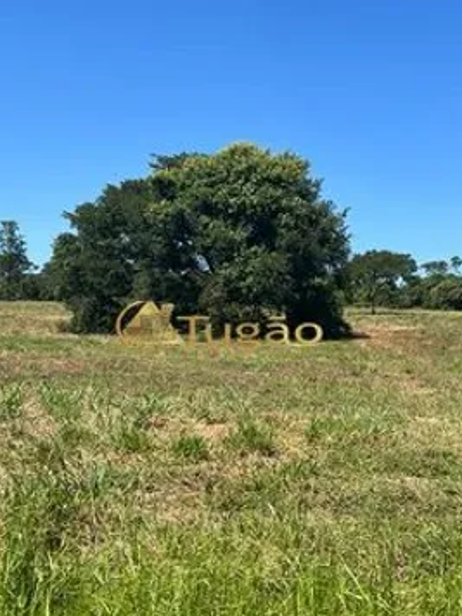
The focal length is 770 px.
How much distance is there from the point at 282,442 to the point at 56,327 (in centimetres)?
2523

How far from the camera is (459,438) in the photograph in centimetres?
897

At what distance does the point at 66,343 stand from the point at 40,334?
400cm

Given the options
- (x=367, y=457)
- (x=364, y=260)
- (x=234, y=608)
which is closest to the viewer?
(x=234, y=608)

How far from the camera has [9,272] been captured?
78091 millimetres

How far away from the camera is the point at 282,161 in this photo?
105 feet

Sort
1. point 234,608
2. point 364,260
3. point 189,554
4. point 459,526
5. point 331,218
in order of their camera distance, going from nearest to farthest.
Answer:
point 234,608 → point 189,554 → point 459,526 → point 331,218 → point 364,260

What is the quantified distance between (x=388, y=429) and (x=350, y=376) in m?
7.33

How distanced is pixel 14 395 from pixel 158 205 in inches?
849

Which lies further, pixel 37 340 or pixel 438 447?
pixel 37 340

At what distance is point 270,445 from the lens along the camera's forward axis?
791cm

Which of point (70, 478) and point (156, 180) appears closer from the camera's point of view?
point (70, 478)

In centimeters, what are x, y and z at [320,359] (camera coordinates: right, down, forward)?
(244, 139, 2107)

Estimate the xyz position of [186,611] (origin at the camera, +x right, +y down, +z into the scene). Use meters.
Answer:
(-0.16, 1.07, 2.69)

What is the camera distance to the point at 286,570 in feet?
12.2

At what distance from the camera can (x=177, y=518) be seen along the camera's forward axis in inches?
209

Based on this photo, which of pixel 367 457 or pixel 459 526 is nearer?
pixel 459 526

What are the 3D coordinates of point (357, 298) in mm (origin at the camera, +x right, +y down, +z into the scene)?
(10127, -743, 62470)

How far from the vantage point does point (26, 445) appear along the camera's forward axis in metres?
7.41

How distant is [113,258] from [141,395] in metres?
20.6

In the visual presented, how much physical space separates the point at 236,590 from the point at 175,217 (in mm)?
27926

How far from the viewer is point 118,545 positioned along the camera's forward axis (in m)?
3.94

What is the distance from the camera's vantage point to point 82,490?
554 centimetres
